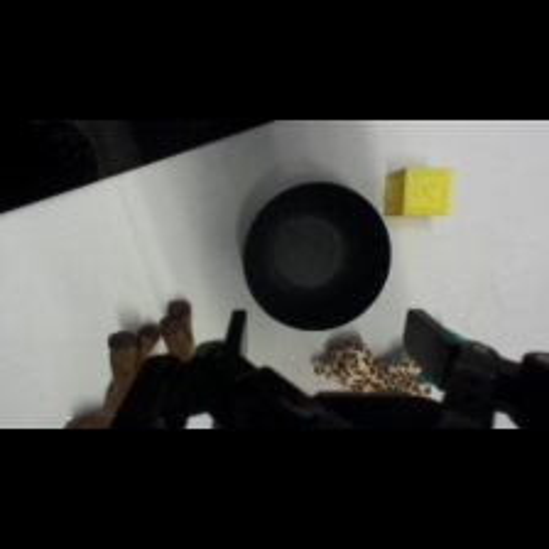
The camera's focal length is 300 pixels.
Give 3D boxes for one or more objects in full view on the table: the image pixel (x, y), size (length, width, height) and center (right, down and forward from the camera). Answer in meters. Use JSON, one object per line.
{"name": "yellow cube", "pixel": [410, 192], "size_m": [0.065, 0.053, 0.051], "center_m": [0.180, -0.102, 0.383]}
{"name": "black bowl", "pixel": [317, 256], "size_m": [0.175, 0.169, 0.058], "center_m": [0.051, -0.022, 0.384]}

